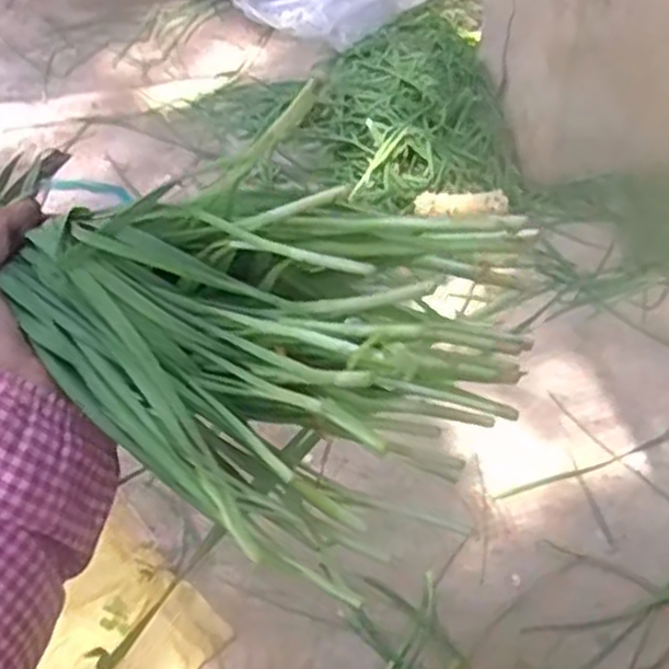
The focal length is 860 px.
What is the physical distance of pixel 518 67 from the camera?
1.181 meters

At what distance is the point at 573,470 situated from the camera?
886 mm

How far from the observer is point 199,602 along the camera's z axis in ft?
2.641

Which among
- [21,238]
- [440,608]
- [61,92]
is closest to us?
[21,238]

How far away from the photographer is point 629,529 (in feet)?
2.743

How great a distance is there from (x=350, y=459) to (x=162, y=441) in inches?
25.97

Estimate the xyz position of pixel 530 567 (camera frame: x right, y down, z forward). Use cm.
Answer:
(18.6, 22.1, 80.9)

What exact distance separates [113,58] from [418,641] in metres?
1.184

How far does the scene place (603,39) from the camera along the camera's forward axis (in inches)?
41.31

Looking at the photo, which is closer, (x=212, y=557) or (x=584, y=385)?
(x=212, y=557)

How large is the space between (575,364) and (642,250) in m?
0.238

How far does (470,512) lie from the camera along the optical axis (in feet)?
2.863

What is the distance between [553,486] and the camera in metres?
0.874

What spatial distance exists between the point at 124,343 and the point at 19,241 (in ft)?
0.379

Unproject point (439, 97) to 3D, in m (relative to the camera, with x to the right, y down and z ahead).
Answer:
(0.150, -0.336, 1.219)

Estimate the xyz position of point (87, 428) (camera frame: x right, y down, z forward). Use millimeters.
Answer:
(-100, 38, 352)

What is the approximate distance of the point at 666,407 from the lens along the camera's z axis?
92.6 cm

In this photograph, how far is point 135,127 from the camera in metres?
1.456

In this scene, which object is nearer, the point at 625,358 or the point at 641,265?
the point at 625,358

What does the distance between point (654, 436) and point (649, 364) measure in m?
0.100

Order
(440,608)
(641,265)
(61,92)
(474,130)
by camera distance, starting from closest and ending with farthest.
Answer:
(440,608), (641,265), (474,130), (61,92)

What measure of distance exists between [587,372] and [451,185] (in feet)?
1.222

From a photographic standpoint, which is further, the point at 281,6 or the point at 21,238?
the point at 281,6
